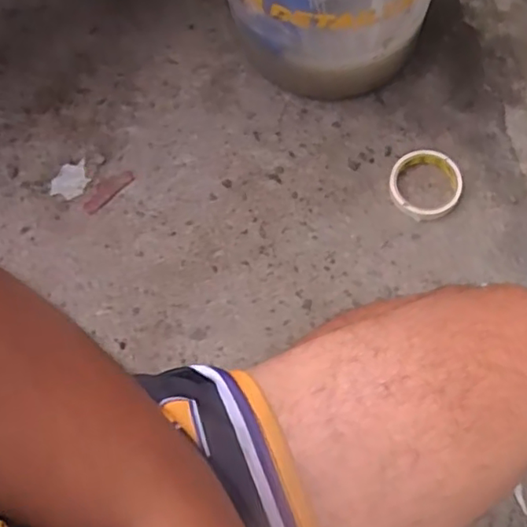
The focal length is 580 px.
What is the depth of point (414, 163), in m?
0.756
